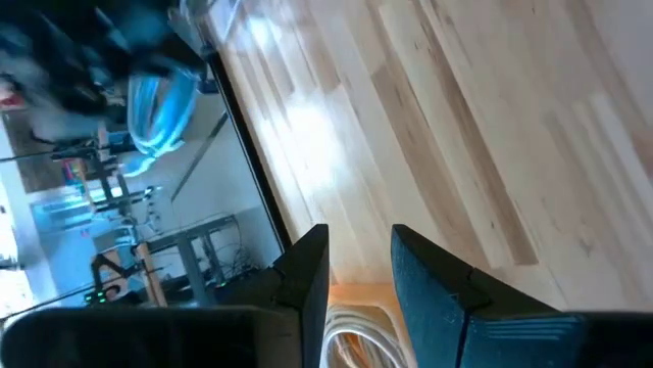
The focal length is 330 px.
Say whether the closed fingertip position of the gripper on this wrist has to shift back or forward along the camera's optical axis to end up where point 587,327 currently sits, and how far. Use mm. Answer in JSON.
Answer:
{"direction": "back", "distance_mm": 74}

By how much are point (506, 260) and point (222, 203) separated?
330.8 cm

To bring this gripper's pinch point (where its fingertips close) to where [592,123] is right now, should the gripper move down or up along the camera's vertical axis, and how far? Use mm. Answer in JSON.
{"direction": "up", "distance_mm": 63}

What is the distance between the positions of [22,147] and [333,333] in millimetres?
4172

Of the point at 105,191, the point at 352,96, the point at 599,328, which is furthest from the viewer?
the point at 105,191

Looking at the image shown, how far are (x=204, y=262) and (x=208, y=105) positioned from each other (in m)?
1.48

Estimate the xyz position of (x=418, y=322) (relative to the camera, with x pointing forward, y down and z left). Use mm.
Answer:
(82, 34, -22)

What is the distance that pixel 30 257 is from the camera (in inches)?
127.39

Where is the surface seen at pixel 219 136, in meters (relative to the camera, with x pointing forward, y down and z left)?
(3.022, -0.463, 0.998)

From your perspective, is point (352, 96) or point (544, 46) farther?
point (352, 96)

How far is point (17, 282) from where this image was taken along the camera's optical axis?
3.22m

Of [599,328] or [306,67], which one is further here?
[306,67]

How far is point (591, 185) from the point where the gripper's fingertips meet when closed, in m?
0.22

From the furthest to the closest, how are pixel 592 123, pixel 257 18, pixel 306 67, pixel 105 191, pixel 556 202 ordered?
pixel 105 191, pixel 257 18, pixel 306 67, pixel 556 202, pixel 592 123

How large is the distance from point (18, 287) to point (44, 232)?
0.55 m

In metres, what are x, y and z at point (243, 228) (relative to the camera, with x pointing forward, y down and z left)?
(3.116, 0.388, 0.806)

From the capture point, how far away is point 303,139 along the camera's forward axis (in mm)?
500

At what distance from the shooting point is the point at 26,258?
3213mm

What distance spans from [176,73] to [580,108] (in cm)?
33.0

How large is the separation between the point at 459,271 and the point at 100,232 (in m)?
4.35

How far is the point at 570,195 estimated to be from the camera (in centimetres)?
24.5

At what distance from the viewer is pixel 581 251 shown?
249 millimetres

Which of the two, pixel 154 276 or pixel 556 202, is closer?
pixel 556 202

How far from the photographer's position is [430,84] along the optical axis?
312 millimetres

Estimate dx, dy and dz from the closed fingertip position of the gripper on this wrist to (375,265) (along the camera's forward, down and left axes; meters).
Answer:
(0.332, 0.085, -0.053)

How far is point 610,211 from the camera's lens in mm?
229

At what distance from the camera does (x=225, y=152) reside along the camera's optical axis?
299.4 cm
